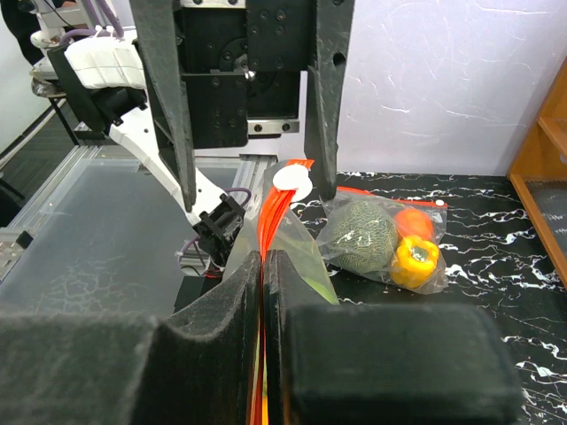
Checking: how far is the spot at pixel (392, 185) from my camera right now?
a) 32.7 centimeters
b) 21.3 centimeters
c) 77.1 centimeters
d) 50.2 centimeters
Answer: c) 77.1 centimeters
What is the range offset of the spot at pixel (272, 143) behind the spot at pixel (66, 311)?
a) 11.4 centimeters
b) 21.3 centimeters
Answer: b) 21.3 centimeters
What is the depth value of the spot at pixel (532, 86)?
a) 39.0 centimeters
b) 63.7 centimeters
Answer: b) 63.7 centimeters
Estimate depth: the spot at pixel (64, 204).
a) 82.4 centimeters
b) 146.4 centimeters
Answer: a) 82.4 centimeters
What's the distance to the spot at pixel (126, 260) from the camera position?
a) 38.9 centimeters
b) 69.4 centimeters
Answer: b) 69.4 centimeters
